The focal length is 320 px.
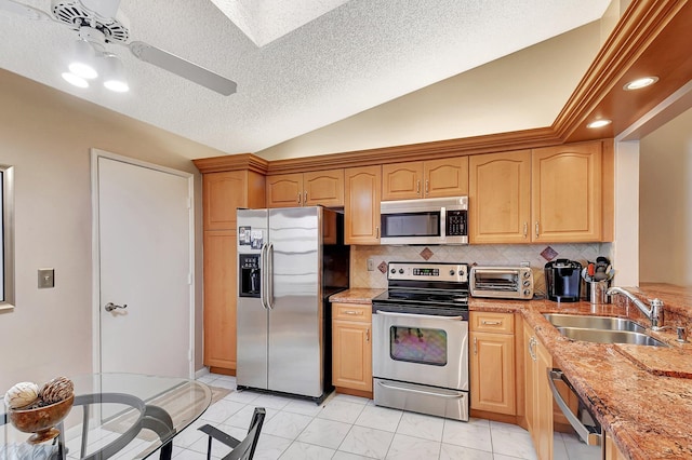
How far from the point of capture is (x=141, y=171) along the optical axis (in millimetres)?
2750

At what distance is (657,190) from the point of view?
101 inches

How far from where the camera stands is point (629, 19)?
4.20 feet

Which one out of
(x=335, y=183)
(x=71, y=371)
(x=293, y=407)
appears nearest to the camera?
(x=71, y=371)

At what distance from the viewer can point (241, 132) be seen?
3.30m

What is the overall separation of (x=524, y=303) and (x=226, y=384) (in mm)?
2796

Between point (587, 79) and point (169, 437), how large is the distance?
2645 mm

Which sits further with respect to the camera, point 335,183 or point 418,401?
point 335,183

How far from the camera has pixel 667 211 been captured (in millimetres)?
2553

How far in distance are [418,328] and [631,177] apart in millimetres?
1900

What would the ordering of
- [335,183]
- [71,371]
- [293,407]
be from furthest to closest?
[335,183] → [293,407] → [71,371]

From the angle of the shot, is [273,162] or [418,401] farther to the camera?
[273,162]

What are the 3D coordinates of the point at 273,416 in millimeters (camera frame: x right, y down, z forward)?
(-589, 1505, 2615)

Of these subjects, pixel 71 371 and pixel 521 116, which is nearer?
pixel 71 371

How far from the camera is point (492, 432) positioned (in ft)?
7.66

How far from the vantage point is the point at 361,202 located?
3.14 m

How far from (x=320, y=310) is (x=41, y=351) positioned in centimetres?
188

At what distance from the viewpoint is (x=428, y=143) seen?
9.27ft

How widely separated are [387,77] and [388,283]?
76.2 inches

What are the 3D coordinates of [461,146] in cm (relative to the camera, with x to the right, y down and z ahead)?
(98, -72, 277)

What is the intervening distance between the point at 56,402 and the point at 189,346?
2.19 metres

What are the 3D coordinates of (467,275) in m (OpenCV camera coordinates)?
(1.09, 0.41, 2.91)

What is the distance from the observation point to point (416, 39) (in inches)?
98.1
